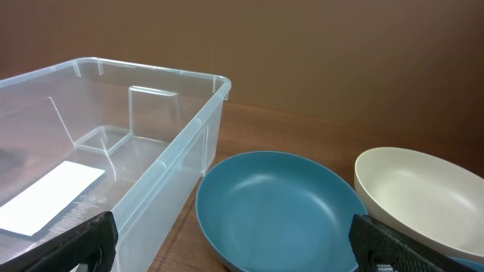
The side of the image the blue bowl at column 280, row 208 must move toward to reach the container at column 169, row 163 is the left.
the depth move for the container at column 169, row 163 to reach the blue bowl at column 280, row 208, relative to the camera, is farther
In image terms, the vertical direction the blue bowl at column 280, row 208 must move to reach the container at column 169, row 163 is up.
